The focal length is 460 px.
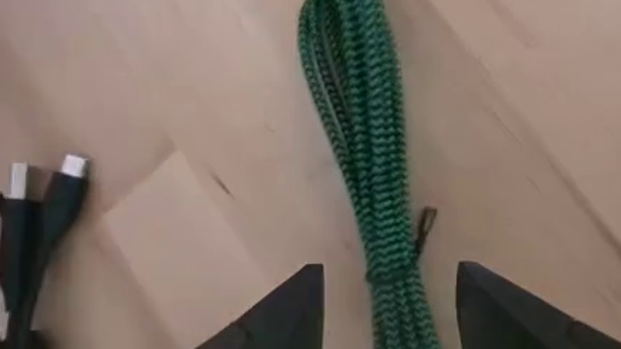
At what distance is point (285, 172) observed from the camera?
15.1 centimetres

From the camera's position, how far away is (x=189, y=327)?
161 mm

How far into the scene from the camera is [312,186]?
0.15 metres

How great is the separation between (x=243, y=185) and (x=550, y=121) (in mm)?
97

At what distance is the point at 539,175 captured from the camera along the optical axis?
128 mm

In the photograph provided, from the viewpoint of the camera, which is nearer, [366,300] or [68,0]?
[366,300]

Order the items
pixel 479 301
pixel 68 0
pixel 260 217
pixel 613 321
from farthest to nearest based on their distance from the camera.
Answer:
pixel 68 0
pixel 260 217
pixel 613 321
pixel 479 301

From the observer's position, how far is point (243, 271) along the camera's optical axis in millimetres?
155

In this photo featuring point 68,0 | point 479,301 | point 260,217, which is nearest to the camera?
point 479,301

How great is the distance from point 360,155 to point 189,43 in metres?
0.07

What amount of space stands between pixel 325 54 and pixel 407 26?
0.089ft

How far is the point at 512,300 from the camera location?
0.264ft

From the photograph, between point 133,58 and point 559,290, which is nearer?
point 559,290

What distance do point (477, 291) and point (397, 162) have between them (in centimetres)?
4.8

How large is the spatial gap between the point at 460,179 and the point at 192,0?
0.11 meters

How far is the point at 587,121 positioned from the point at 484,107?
29 mm

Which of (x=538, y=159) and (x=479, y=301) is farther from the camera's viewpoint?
(x=538, y=159)

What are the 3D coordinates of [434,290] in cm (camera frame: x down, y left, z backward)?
(3.5, -3.8, -13.6)

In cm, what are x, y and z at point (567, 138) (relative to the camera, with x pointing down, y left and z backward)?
(-1.0, -7.4, -12.6)

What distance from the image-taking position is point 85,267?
17.3 cm

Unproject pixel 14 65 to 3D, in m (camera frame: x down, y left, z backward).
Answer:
(-0.040, 0.110, -0.185)

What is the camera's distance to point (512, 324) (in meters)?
0.07

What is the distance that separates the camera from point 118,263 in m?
0.17
